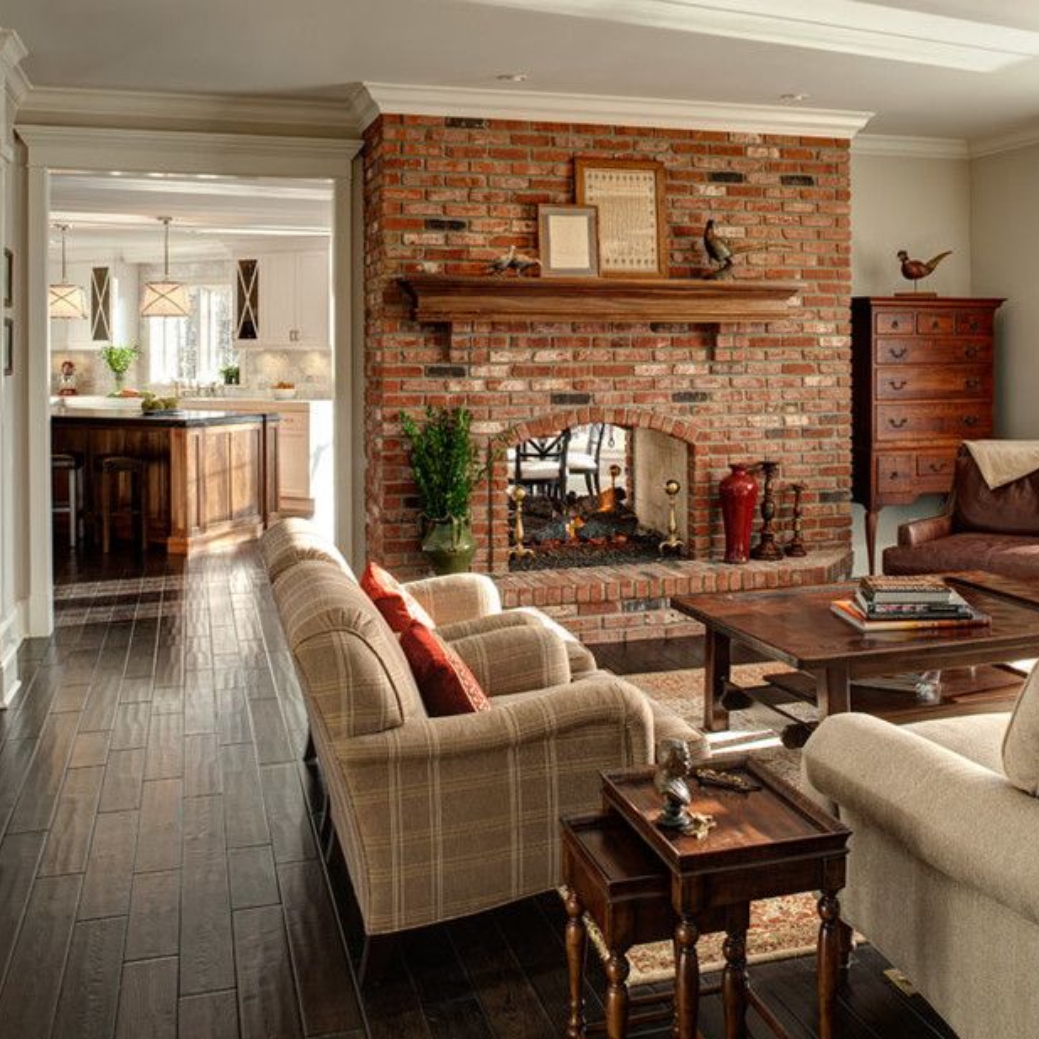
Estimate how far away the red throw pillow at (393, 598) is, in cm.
324.2
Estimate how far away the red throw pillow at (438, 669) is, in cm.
290.8
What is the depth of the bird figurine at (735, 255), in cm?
644.9
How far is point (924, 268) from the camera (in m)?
7.105
